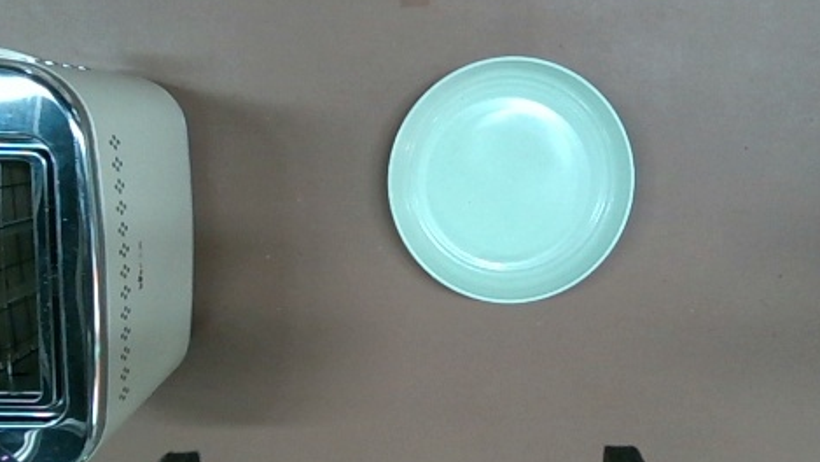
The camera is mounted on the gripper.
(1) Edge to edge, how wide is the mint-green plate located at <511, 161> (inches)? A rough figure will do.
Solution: 8 in
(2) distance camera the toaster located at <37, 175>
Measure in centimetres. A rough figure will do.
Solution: 37 cm
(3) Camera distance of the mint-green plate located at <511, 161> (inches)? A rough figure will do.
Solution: 22 in
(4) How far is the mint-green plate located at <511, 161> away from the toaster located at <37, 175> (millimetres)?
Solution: 336 mm
